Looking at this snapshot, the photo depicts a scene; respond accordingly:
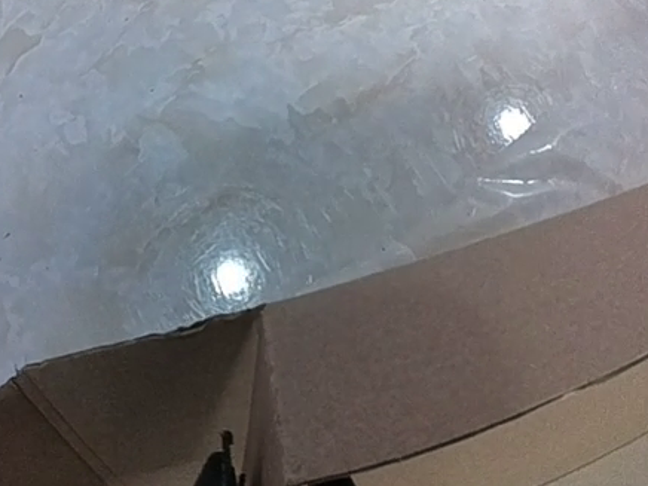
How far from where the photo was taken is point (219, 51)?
268mm

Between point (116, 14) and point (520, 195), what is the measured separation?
0.816 ft

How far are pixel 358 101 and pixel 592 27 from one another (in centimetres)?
16.6

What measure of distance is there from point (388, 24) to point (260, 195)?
0.121 metres

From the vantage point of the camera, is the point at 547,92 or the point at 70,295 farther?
the point at 547,92

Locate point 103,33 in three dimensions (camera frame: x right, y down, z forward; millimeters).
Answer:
(-126, -121, 267)

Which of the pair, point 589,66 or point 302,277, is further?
point 589,66

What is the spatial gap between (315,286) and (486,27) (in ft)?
0.584

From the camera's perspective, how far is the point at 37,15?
0.267 metres

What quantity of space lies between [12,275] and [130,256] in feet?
0.224

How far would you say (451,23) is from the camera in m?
0.278

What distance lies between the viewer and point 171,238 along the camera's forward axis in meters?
0.250

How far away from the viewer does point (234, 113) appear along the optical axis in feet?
0.860

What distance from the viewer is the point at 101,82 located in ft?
0.858

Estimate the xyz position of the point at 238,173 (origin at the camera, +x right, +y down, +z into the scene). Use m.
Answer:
(-0.042, -0.035, 0.257)

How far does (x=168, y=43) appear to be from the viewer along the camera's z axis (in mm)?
267

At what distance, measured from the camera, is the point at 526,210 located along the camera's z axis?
263 millimetres

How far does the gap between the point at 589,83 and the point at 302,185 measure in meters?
0.183

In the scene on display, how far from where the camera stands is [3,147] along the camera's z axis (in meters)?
0.253

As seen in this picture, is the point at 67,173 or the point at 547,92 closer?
the point at 67,173

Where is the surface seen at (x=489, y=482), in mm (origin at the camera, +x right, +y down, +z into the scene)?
(78, 110, 219)
